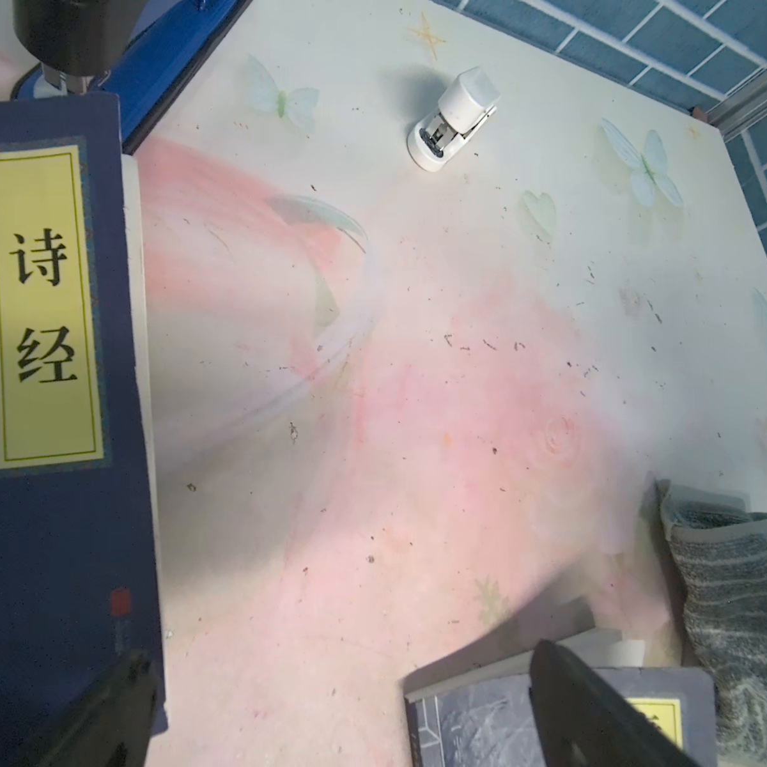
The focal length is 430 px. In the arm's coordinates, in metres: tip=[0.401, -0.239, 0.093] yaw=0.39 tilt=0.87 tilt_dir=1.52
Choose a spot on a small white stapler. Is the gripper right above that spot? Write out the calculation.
Small white stapler: at (452, 119)
Going straight down, the gripper lands at: (250, 612)
Offset right in the image: about 0.086 m
Offset up in the image: about 0.228 m
Image right, in the arm's axes = (cos(yaw), sin(yaw)) = (cos(0.39), sin(0.39)) = (0.925, 0.380)
Image up, in the arm's axes = (-sin(yaw), cos(yaw)) = (-0.380, 0.925)
Move = offset right * image right + offset up * image up = 0.086 * (0.925, 0.380) + 0.228 * (-0.380, 0.925) = (-0.007, 0.244) m
Goal = tip + move = (0.401, -0.239) + (-0.007, 0.244) = (0.394, 0.005) m
Distance to move = sqrt((-0.007)^2 + 0.244^2) = 0.244 m
Lined up (within 0.02 m)? 0.244 >= 0.02, so no
